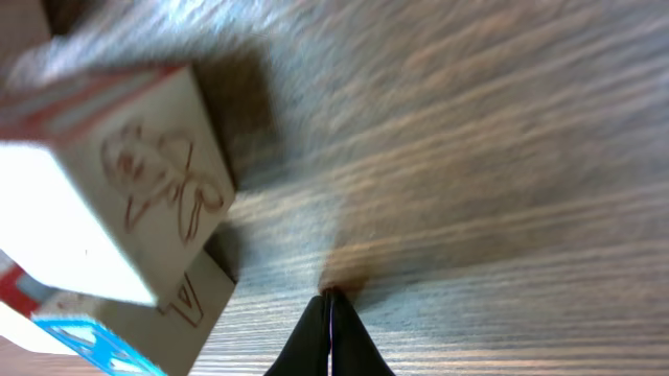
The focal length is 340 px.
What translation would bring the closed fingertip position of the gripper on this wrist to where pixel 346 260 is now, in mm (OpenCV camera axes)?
(4, -17, -12)

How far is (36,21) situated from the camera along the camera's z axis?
60 mm

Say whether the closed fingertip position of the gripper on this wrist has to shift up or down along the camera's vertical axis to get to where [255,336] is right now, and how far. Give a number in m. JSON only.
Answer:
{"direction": "down", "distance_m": 0.020}

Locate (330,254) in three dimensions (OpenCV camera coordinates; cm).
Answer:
(0.0, 1.6, 8.3)

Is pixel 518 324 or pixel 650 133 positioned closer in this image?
pixel 650 133

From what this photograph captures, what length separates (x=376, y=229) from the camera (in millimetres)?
74

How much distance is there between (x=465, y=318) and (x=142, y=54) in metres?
0.092

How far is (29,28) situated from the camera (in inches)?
2.38

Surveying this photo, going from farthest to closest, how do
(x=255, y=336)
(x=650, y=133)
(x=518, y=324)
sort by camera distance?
(x=255, y=336)
(x=518, y=324)
(x=650, y=133)

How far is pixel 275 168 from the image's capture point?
0.231 feet

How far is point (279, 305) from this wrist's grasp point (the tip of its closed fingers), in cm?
1.8

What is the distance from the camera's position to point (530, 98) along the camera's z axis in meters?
0.049

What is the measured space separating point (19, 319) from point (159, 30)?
81 millimetres

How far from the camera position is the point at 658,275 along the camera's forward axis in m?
0.062

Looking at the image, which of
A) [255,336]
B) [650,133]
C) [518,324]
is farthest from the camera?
[255,336]

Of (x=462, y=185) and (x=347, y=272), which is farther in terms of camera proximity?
(x=347, y=272)

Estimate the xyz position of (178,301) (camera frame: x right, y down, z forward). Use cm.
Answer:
(-3.9, 2.9, 8.5)

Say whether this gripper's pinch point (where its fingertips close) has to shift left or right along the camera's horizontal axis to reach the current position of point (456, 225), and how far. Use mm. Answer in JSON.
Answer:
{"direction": "right", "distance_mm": 25}

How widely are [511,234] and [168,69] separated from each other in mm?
70

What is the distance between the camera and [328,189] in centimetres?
7.0

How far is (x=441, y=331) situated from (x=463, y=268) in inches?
1.05

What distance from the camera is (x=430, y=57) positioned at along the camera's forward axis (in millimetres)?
50

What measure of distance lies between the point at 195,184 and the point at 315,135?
23 millimetres

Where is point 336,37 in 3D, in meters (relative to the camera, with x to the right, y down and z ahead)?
(0.001, -0.023, 0.051)

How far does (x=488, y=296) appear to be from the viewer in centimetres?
7.8

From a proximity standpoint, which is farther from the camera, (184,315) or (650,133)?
(184,315)
